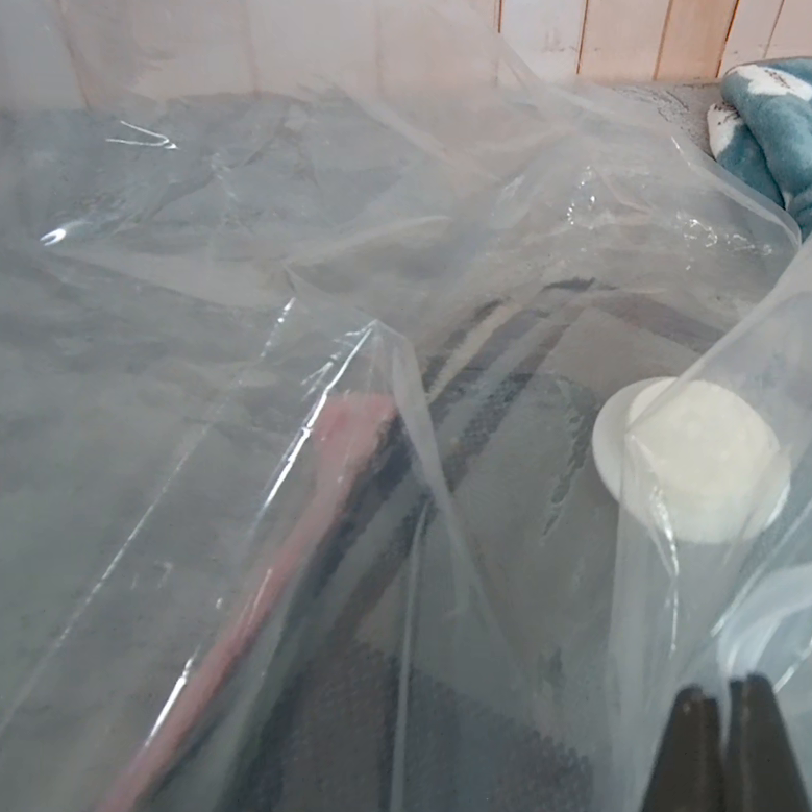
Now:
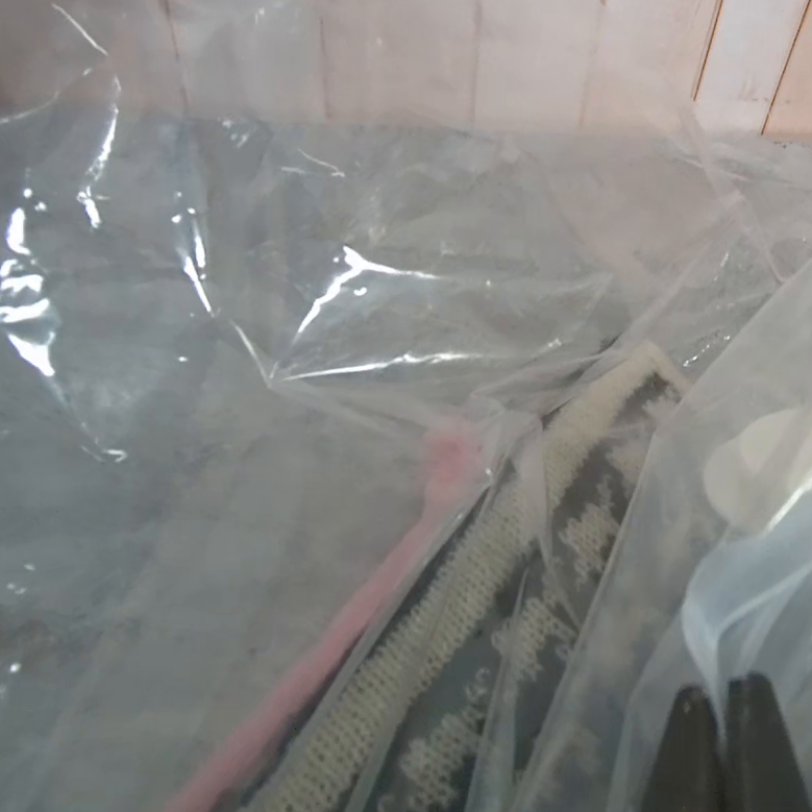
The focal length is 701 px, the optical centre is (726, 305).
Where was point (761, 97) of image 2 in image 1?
[567, 46]
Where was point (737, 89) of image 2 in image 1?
[540, 40]
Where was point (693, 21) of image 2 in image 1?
out of view
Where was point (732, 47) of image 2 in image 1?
out of view
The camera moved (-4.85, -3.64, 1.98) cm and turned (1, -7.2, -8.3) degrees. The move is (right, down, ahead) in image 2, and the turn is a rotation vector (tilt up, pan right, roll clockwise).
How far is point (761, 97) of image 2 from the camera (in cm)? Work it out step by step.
In image 1: (567, 46)
Lens distortion: small, but non-square pixels can throw off triangulation
Depth: about 48.5 cm
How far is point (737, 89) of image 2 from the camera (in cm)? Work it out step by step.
In image 1: (540, 40)
Lens distortion: small, but non-square pixels can throw off triangulation
Depth: about 47.1 cm
